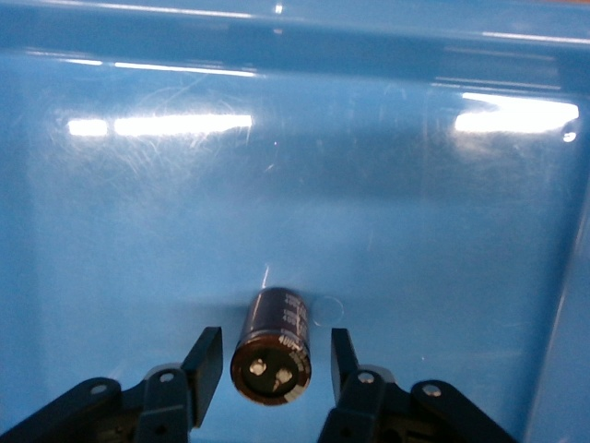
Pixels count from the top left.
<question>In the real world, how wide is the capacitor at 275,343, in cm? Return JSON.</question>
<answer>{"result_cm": 2.7}</answer>
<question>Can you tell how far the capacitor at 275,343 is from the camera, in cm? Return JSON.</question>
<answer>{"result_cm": 12.9}</answer>
